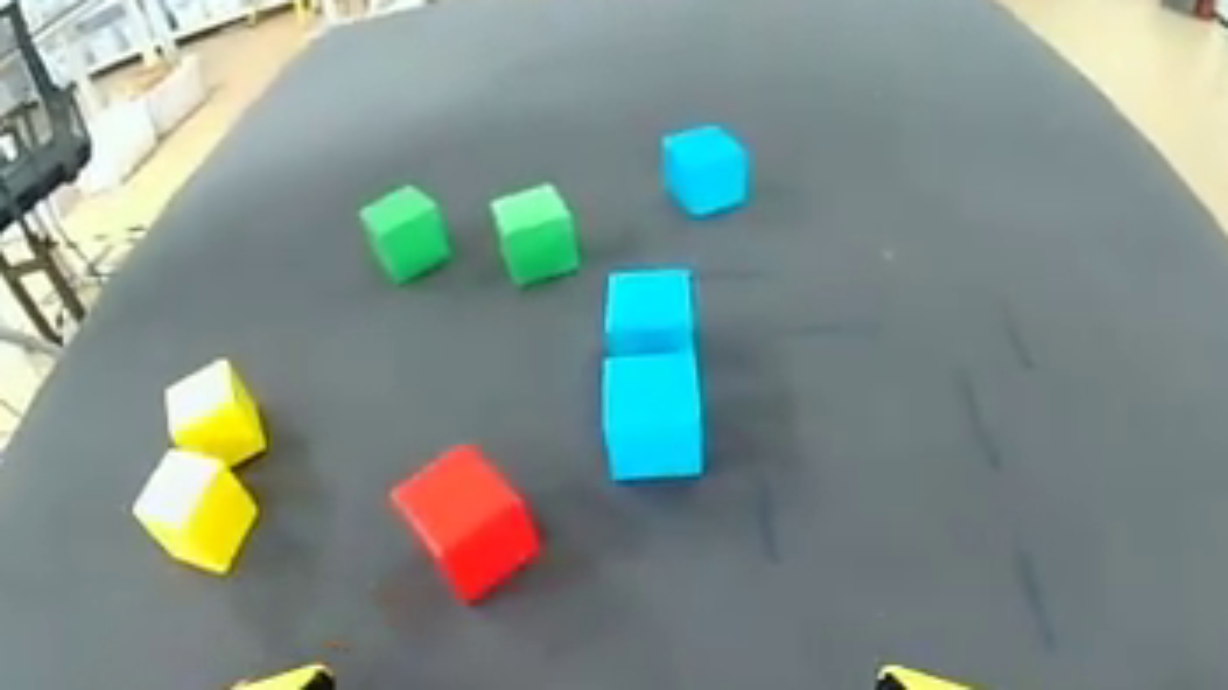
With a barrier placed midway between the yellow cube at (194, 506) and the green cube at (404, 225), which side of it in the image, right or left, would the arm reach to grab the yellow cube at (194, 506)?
Left.
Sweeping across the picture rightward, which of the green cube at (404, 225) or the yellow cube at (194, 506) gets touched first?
The yellow cube.
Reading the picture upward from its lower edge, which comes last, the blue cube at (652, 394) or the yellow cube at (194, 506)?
The blue cube.
